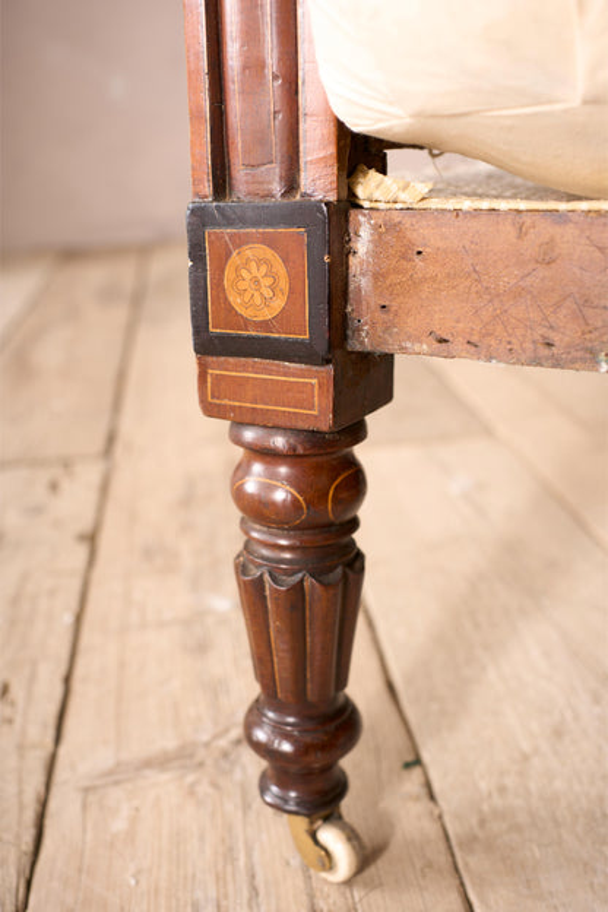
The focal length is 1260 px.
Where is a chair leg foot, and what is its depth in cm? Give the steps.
Position in the image: (301, 614)
Edge pixels: (293, 430), (328, 868)
Size in pixels = √((328 - 293)² + (868 - 430)²) = 439 px
Physical size ≈ 23.2 cm
Distance from the camera = focal length × physical size / size in pixels = 1260 × 23.2 / 439 = 66.6 cm
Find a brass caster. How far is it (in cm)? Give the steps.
Position in the image: (328, 845)
Edge pixels: (290, 814), (355, 871)
Size in pixels = √((355 - 290)² + (871 - 814)²) = 86 px
Physical size ≈ 4.9 cm
Distance from the camera = focal length × physical size / size in pixels = 1260 × 4.9 / 86 = 71.8 cm
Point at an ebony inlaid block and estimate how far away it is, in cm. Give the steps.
Position in the image: (262, 279)
Edge pixels: (240, 203), (285, 360)
Size in pixels = √((285 - 240)² + (360 - 203)²) = 163 px
Physical size ≈ 7.8 cm
Distance from the camera = focal length × physical size / size in pixels = 1260 × 7.8 / 163 = 60.3 cm
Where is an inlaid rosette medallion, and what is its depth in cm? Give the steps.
Position in the image: (256, 282)
Edge pixels: (249, 244), (265, 319)
Size in pixels = √((265 - 249)² + (319 - 244)²) = 77 px
Physical size ≈ 3.7 cm
Distance from the camera = focal length × physical size / size in pixels = 1260 × 3.7 / 77 = 60.5 cm
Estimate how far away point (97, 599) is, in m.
1.03
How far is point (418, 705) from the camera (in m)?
0.86
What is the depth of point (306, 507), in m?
0.64
